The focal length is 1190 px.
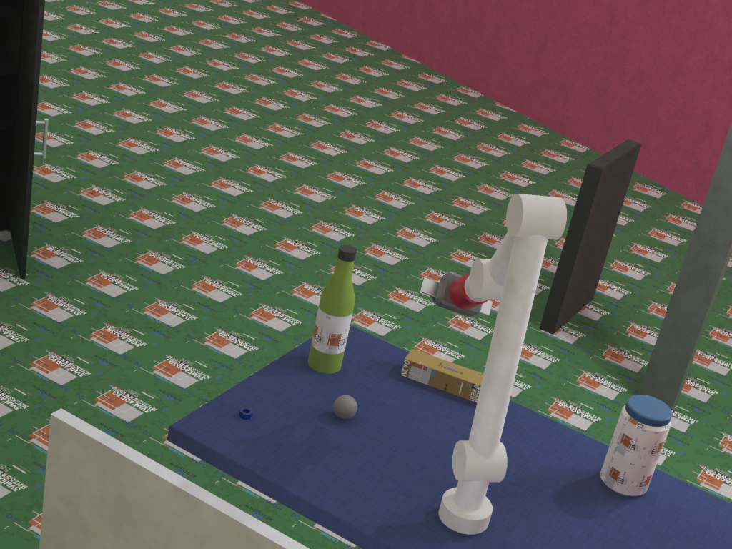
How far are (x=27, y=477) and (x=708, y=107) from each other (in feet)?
11.126

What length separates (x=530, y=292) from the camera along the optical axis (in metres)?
1.630

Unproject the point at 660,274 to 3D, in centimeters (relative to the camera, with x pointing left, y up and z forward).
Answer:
(-107.7, 0.1, 435.0)

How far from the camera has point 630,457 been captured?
1.895 meters

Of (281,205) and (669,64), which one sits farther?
(669,64)

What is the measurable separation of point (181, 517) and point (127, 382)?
159.2 centimetres

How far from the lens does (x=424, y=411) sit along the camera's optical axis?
204.2 centimetres

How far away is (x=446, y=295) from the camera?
1.853 meters

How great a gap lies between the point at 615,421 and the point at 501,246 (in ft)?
5.997

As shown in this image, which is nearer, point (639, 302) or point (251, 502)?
point (251, 502)

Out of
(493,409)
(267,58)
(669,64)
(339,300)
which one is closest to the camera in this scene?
(493,409)

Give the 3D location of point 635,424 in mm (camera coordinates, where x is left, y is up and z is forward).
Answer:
(-424, -237, 1873)

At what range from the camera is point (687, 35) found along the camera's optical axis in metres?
5.003

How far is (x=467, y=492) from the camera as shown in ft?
5.731

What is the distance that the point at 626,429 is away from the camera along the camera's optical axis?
188.7 cm

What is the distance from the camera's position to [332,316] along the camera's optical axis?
6.692ft

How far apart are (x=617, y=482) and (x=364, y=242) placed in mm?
2267

